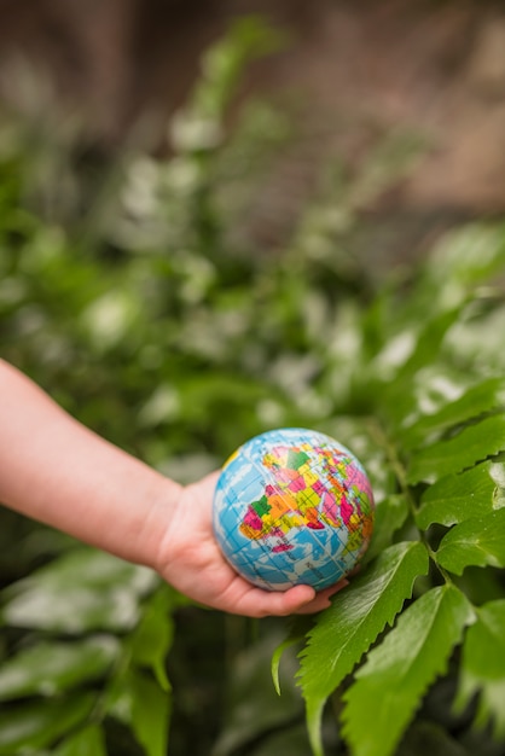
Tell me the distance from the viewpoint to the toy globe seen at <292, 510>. Approximately 46.3 centimeters.
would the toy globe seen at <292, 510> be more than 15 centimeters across No.
